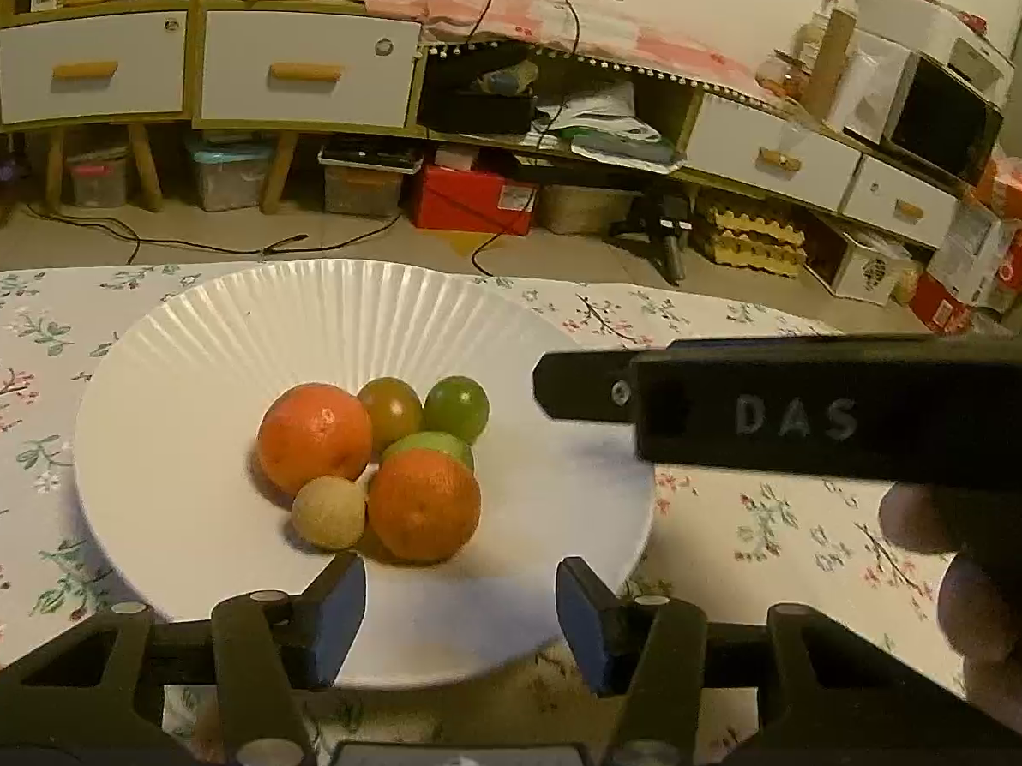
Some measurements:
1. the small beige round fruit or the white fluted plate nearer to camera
The closer one is the small beige round fruit.
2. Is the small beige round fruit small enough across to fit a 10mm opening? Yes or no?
No
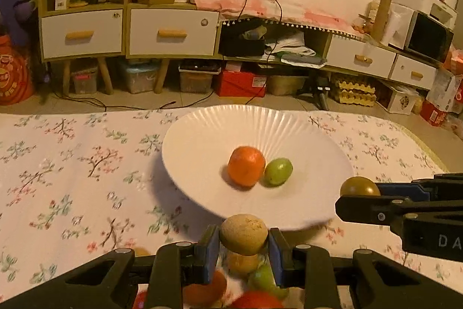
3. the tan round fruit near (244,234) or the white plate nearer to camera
The closer one is the tan round fruit.
